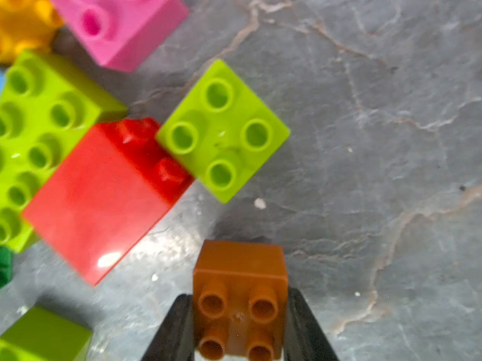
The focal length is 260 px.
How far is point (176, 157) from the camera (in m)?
0.084
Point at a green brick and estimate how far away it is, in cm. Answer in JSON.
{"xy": [222, 133], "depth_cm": 8.1}
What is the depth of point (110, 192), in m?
0.076
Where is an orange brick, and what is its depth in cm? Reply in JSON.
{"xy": [240, 272], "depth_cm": 8.3}
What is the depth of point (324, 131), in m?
0.097
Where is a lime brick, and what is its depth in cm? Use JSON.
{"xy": [39, 352], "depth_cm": 10.9}
